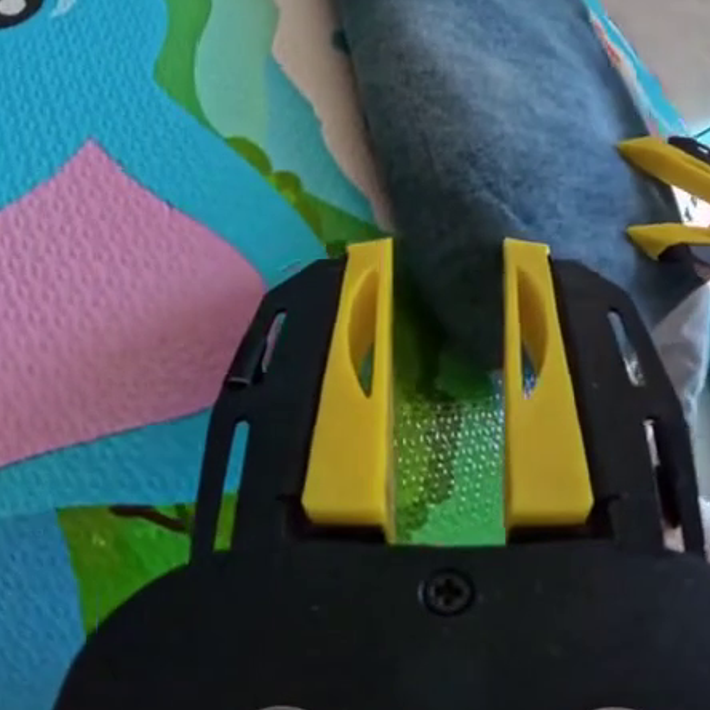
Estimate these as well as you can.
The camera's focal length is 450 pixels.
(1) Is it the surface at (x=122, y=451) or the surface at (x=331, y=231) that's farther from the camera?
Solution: the surface at (x=331, y=231)
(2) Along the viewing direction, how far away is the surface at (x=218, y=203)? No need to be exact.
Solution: 23cm
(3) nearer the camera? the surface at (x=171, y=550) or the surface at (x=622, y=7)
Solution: the surface at (x=171, y=550)
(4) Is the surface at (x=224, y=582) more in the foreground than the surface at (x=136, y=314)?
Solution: yep
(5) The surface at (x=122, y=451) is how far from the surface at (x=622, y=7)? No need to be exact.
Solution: 238cm
